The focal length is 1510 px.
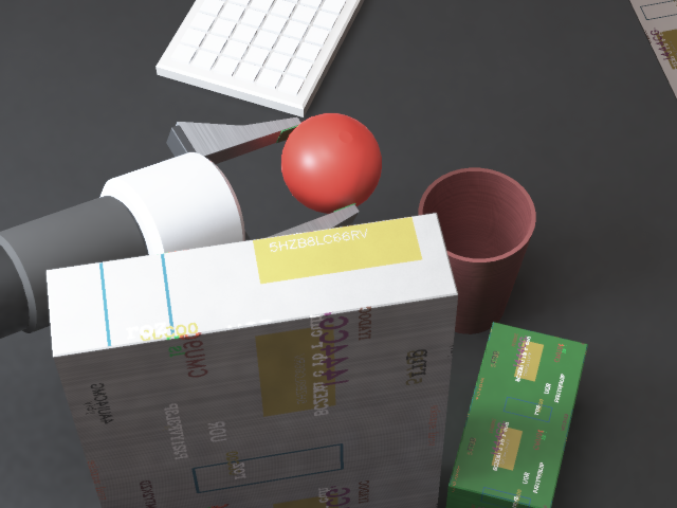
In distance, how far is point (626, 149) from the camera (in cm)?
119.9

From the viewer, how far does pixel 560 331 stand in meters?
1.103

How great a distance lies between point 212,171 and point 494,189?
0.240 m

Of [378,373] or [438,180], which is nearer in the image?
[378,373]

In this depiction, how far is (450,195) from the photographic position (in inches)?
41.81

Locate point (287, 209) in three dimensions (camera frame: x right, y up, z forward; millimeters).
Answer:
(-40, 35, 1169)

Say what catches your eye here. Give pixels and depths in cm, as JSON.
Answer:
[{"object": "cup", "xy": [481, 231], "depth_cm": 109.4}]

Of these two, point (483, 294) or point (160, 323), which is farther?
point (483, 294)

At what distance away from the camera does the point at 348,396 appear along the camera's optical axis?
2.743ft

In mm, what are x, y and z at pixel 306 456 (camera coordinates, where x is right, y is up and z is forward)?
(-19, -119, 886)

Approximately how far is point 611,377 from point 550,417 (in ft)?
0.397

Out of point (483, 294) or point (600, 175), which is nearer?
point (483, 294)

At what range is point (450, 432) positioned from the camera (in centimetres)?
105.7

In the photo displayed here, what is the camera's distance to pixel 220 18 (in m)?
1.266

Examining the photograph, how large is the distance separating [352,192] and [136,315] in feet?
0.763

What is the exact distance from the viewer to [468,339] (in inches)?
43.31

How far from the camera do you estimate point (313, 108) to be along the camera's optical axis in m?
1.227

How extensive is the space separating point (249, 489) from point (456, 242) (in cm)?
28.3
